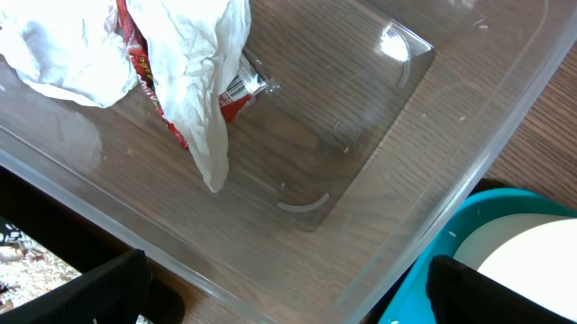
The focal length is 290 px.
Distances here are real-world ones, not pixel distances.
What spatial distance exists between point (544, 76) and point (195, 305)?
0.310 m

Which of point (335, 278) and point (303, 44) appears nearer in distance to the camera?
point (303, 44)

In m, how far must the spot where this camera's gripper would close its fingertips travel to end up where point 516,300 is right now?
0.060

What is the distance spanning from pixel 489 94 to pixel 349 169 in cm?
10.9

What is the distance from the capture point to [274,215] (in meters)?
0.224

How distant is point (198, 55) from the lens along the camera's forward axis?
16.8 cm

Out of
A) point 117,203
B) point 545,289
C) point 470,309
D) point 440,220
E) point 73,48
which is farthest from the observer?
point 117,203

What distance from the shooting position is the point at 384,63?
202 mm

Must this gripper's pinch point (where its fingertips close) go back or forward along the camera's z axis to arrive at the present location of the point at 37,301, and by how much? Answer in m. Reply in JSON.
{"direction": "back", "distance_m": 0.035}

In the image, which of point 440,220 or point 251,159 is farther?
point 251,159

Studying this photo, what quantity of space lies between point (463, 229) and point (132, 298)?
0.213 m

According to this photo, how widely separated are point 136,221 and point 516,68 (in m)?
0.300

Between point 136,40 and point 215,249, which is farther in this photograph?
point 215,249

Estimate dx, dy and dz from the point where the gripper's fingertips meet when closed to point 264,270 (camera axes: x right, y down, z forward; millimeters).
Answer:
(-19, 51, 136)

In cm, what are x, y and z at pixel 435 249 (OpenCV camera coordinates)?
(10.7, 6.4, 21.5)

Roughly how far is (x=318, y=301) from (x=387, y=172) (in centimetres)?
11.5

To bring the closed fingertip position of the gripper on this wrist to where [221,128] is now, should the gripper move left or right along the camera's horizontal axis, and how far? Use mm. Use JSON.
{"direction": "left", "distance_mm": 40}

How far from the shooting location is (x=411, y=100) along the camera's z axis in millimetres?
205

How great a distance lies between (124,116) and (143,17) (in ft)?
0.271

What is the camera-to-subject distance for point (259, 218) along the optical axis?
0.737 ft

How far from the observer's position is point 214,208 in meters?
0.226

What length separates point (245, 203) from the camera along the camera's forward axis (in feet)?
0.733

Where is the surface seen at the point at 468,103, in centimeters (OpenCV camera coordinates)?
(12.4, -4.1, 20.3)

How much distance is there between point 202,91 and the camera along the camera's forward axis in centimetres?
16.6

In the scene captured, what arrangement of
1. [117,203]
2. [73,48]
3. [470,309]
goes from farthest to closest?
[117,203], [73,48], [470,309]

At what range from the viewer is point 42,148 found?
8.92 inches

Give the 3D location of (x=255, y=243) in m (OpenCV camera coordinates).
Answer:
(-0.027, 0.063, 0.228)
